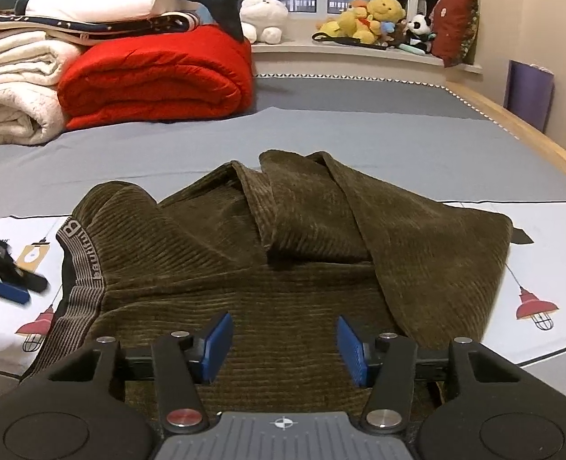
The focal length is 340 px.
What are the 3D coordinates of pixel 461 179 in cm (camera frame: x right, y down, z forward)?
(36.1, -10.5, 61.3)

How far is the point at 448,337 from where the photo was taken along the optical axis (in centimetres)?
27.6

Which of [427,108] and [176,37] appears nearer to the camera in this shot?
[176,37]

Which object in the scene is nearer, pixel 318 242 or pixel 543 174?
pixel 318 242

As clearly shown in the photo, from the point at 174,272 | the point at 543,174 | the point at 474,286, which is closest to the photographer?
the point at 474,286

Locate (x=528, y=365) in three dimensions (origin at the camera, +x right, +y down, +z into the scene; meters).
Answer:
(0.267, 0.144, 0.274)

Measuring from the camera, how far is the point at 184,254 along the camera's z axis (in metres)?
0.39

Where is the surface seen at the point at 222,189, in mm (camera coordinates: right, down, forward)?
(-101, -68, 563)

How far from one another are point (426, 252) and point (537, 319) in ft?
0.58

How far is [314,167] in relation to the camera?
563 mm

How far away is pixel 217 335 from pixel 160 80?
34.71 inches

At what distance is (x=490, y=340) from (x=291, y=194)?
0.30 metres

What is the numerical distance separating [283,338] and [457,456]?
289 mm

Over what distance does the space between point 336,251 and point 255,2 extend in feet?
4.30

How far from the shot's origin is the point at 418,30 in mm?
1312

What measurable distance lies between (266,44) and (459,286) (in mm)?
1301

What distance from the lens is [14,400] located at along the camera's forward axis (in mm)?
49

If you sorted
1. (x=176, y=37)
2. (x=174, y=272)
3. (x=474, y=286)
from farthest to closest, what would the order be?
(x=176, y=37), (x=174, y=272), (x=474, y=286)

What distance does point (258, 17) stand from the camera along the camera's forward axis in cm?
122.6

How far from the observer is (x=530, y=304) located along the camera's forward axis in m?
0.34

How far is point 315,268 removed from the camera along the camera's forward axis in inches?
14.88

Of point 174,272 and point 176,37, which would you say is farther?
point 176,37

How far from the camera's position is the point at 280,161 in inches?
22.25
